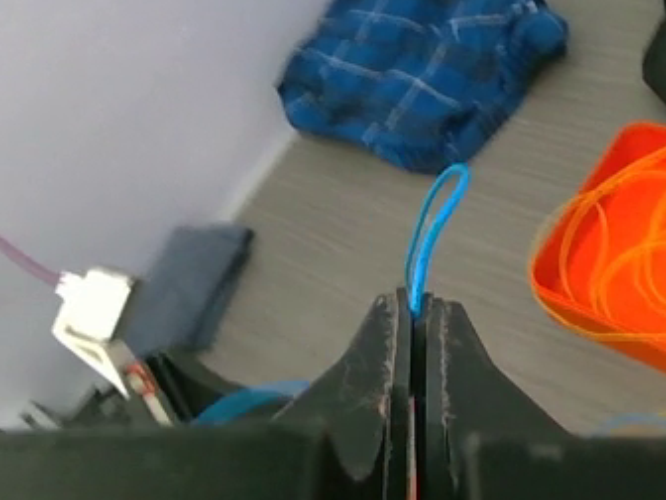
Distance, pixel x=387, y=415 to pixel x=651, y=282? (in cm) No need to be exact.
59 centimeters

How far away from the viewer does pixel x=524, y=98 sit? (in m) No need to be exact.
0.81 meters

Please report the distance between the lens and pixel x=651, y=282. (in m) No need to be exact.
0.62 meters

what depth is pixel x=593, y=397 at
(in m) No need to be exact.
0.60 meters

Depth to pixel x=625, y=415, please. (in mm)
582 millimeters

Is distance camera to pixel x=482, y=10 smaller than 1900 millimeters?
yep

